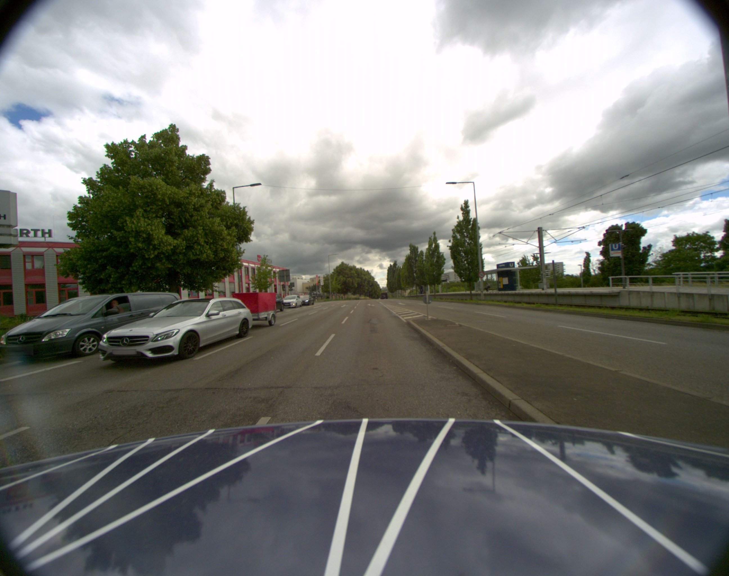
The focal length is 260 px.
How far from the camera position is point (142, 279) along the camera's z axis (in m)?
14.2

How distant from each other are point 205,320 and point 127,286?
10076 mm

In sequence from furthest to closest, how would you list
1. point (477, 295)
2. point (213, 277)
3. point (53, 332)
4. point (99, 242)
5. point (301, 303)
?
point (477, 295)
point (301, 303)
point (213, 277)
point (99, 242)
point (53, 332)

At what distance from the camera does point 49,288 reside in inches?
986

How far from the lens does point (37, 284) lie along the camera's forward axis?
24.8m

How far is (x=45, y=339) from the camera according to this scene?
21.9ft

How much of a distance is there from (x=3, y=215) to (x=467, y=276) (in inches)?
1318

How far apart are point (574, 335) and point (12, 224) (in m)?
29.5

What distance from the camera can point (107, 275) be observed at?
12.7 metres

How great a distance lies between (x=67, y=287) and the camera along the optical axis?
2898 centimetres

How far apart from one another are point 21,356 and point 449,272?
55.2 meters

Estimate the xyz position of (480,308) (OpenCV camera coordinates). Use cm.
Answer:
(818, 128, 1826)

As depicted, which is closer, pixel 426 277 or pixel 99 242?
pixel 99 242

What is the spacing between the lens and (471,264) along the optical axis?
83.6 feet

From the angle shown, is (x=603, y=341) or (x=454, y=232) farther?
(x=454, y=232)

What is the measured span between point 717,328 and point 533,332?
482 cm

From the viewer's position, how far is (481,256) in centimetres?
2580

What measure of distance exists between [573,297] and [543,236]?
8.11 meters

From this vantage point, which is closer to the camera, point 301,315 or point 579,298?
point 301,315

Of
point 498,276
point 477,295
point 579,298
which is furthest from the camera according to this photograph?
point 477,295

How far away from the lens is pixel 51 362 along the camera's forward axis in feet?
22.3

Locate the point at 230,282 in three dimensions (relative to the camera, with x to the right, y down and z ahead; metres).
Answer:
(-20.79, -1.26, 39.37)

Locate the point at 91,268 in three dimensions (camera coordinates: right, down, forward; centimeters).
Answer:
(-1342, -110, 1252)
